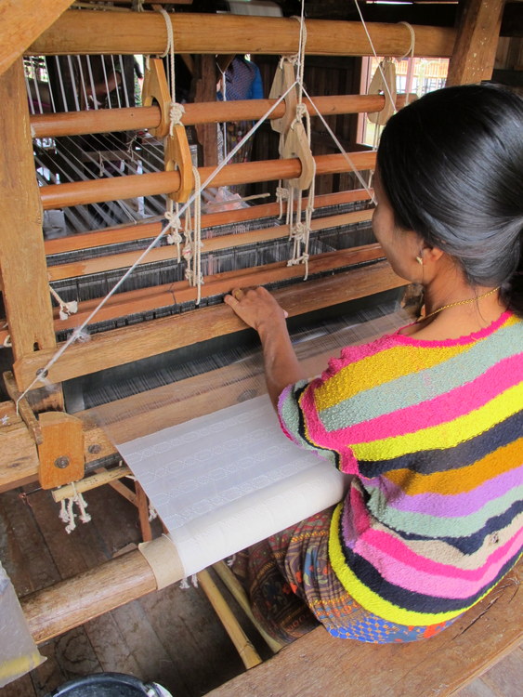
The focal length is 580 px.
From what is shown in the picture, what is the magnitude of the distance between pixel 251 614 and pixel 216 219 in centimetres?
121

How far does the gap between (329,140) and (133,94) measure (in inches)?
99.9

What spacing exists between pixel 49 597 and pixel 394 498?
0.67 meters

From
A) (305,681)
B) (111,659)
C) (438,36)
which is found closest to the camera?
(305,681)

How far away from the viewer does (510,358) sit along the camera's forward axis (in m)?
1.05

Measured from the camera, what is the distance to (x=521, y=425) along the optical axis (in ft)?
3.59

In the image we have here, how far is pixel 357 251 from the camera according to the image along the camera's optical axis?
1819 millimetres

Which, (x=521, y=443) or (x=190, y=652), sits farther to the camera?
(x=190, y=652)

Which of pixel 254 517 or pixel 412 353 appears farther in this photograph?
pixel 254 517

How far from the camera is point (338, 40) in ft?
4.68

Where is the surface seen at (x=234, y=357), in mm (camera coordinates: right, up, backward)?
(-78, -26, -1666)

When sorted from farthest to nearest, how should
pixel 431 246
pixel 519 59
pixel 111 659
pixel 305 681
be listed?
pixel 519 59 → pixel 111 659 → pixel 305 681 → pixel 431 246

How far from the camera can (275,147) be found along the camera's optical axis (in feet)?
21.9

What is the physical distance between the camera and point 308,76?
5.99 metres

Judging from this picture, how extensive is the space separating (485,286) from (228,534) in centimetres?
70

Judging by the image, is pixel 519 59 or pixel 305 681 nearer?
pixel 305 681

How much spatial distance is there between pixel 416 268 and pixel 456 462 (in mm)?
355

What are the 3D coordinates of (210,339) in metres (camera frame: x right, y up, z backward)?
(-0.14, 0.02, -1.61)

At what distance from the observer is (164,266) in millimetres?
1554

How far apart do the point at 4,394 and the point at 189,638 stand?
1241mm

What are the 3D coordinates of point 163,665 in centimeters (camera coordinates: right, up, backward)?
(-36, -116, -211)

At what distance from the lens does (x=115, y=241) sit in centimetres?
131

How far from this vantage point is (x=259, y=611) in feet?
5.17
